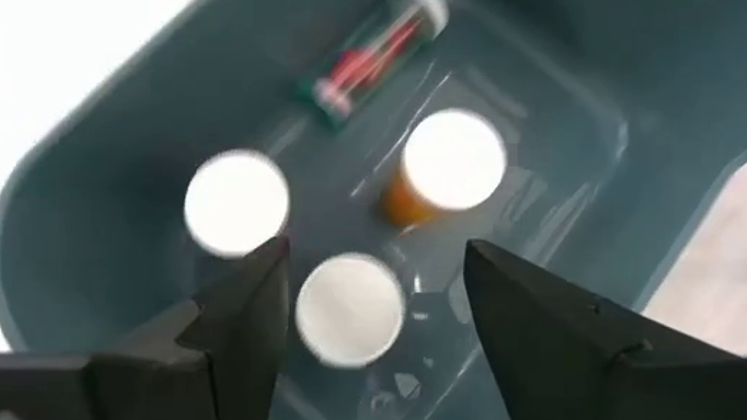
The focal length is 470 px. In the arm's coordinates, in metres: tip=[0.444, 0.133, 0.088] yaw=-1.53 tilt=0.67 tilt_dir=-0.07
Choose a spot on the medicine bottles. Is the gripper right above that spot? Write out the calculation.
Medicine bottles: at (351, 308)
Where the gripper would land: (377, 260)
Error right in the picture: about -0.006 m
Error up in the picture: about -0.012 m
Picture right, in the arm's axes = (cos(yaw), sin(yaw)) = (cos(-1.53), sin(-1.53)) = (0.041, -0.999)
Picture up, in the arm's axes = (-sin(yaw), cos(yaw)) = (0.999, 0.041)
Move = error right * picture right + error up * picture up = -0.006 * (0.041, -0.999) + (-0.012) * (0.999, 0.041) = (-0.012, 0.006) m
New position = tip + move = (0.444, 0.133) + (-0.012, 0.006) = (0.432, 0.139) m
Distance to move = sqrt((-0.012)^2 + 0.006^2) = 0.013 m
Lined up (within 0.02 m)? 0.013 < 0.02, so yes
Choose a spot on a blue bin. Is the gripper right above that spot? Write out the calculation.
Blue bin: at (76, 172)
Where the gripper would land: (377, 260)
Error right in the picture: about -0.073 m
Error up in the picture: about 0.019 m
Picture right, in the arm's axes = (cos(yaw), sin(yaw)) = (cos(-1.53), sin(-1.53)) = (0.041, -0.999)
Picture up, in the arm's axes = (-sin(yaw), cos(yaw)) = (0.999, 0.041)
Move = error right * picture right + error up * picture up = -0.073 * (0.041, -0.999) + 0.019 * (0.999, 0.041) = (0.016, 0.074) m
New position = tip + move = (0.444, 0.133) + (0.016, 0.074) = (0.460, 0.207) m
Distance to move = sqrt(0.016^2 + 0.074^2) = 0.076 m
Lined up (within 0.02 m)? 0.076 >= 0.02, so no
